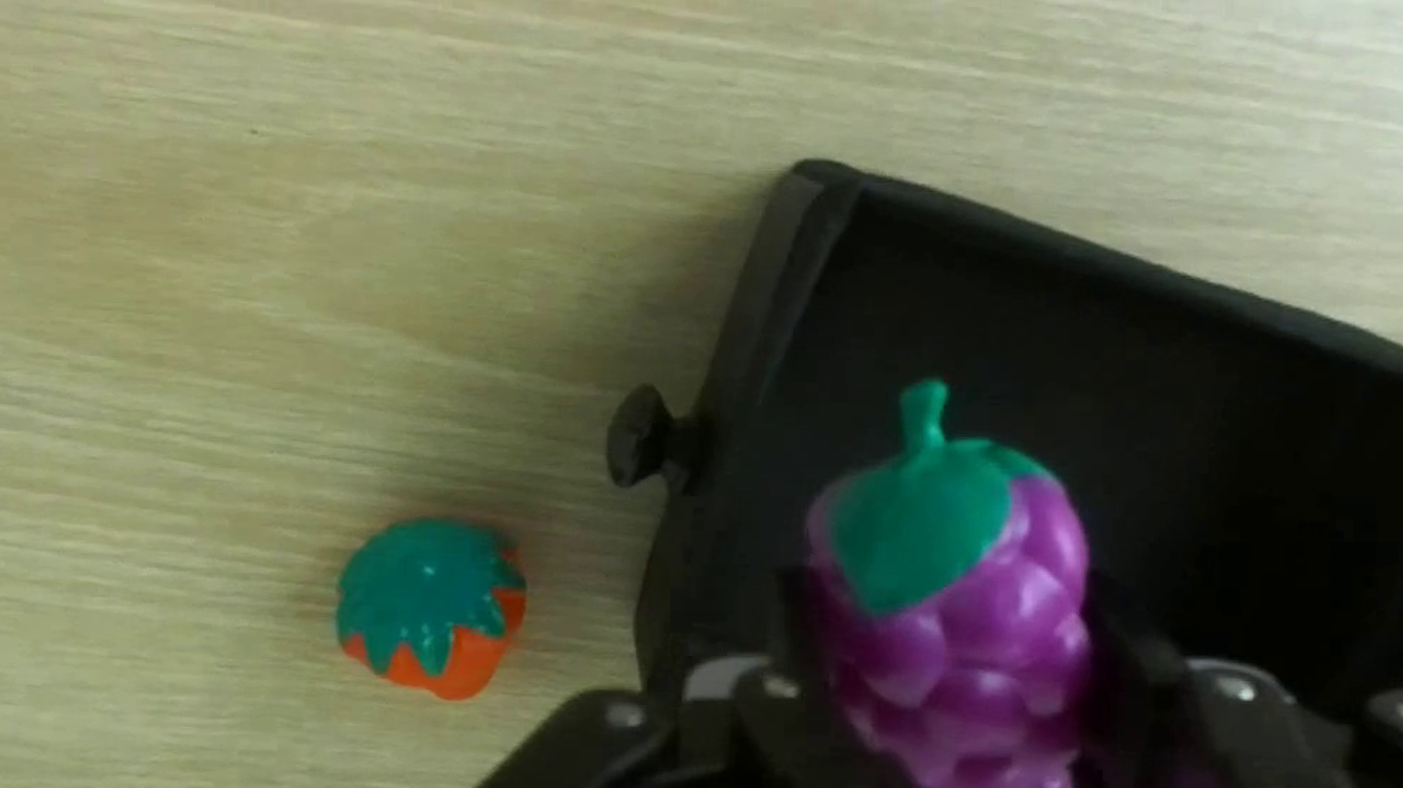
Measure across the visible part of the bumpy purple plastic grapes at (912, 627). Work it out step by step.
Physical size: about 3.7 cm
Edges: (817, 629), (1086, 624)
Size in the image = sqrt((1086 - 817)^2 + (629 - 624)^2) = 269 px
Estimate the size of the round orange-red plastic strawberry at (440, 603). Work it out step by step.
Physical size: about 4.4 cm
Edges: (343, 571), (519, 629)
Size in the image = sqrt((519 - 343)^2 + (629 - 571)^2) = 185 px
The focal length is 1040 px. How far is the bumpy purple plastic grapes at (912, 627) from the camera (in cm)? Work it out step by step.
Depth = focal length * physical size / size in the image = 1040 * 3.7 / 269 = 14.3 cm
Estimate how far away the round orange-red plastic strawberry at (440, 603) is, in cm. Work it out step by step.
Depth = focal length * physical size / size in the image = 1040 * 4.4 / 185 = 24.7 cm
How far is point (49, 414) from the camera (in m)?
0.26
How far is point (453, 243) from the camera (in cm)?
24.7
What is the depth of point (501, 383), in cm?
26.2
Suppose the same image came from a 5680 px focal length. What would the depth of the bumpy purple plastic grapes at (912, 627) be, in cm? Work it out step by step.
Depth = focal length * physical size / size in the image = 5680 * 3.7 / 269 = 78.1 cm
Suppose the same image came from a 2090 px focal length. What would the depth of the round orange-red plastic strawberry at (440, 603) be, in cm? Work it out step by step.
Depth = focal length * physical size / size in the image = 2090 * 4.4 / 185 = 49.7 cm
